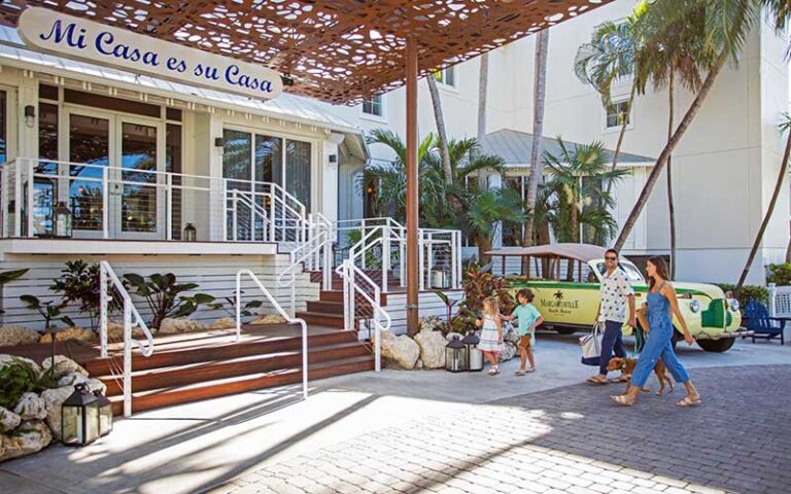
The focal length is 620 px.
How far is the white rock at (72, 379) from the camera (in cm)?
622.3
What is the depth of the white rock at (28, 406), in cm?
566.8
